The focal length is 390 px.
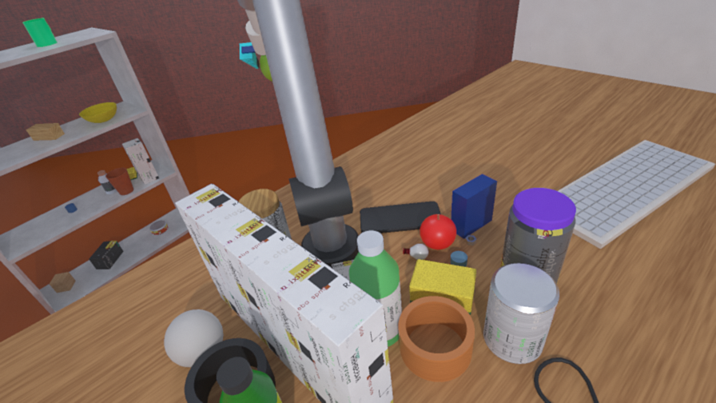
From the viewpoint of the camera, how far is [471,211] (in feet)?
2.12

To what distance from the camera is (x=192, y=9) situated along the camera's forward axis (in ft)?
8.05

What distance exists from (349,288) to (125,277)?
521 millimetres

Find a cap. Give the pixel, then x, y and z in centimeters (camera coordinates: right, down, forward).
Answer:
(459, 258), at (16.2, 9.1, 62.0)

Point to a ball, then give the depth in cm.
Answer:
(192, 336), 49.4 cm

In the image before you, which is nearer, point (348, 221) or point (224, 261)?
point (224, 261)

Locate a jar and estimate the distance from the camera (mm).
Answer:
(539, 230), 483 mm

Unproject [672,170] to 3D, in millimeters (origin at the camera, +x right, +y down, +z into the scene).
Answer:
(599, -59, 738)

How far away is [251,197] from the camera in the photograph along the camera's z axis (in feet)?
1.93

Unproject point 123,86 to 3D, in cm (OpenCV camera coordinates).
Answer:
(-103.4, -50.6, 171.0)

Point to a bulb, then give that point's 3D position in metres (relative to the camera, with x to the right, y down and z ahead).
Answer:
(417, 251), at (0.097, 0.081, 0.631)

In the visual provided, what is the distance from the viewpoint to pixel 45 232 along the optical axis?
1587mm

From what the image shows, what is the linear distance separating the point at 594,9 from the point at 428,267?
39.89 inches

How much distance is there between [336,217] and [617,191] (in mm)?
518

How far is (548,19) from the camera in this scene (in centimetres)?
121.2

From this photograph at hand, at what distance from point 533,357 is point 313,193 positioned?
0.36 metres

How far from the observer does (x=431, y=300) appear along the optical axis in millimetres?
521

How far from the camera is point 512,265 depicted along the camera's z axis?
0.47 m

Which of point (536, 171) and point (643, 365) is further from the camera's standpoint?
point (536, 171)

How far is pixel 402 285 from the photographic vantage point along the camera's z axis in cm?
60.9

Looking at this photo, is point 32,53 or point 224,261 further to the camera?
point 32,53
